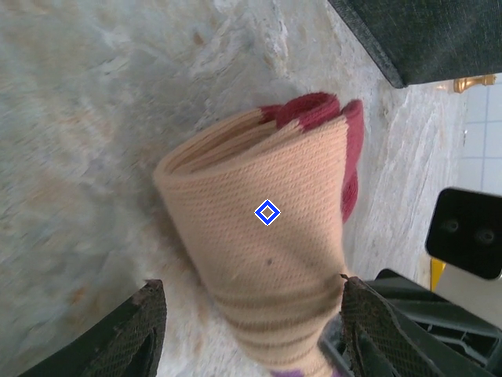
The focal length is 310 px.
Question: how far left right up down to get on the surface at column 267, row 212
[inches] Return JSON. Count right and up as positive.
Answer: {"right_in": 0.1, "up_in": 1.1}

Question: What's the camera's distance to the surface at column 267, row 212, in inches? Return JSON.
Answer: {"answer_in": 3.4}

